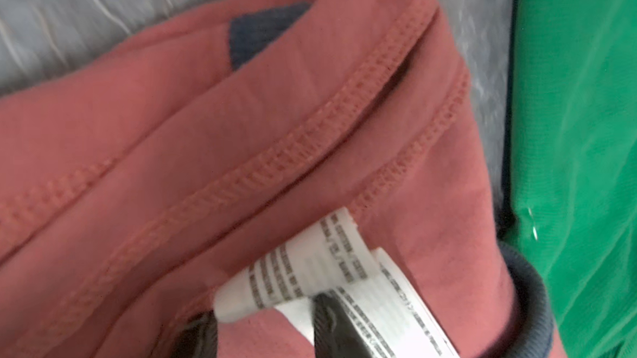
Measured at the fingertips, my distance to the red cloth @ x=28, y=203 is 6.4 centimetres.
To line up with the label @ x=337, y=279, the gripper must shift right.
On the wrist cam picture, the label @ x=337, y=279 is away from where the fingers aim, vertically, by 2.1 centimetres up.
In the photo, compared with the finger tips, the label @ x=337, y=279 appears higher.
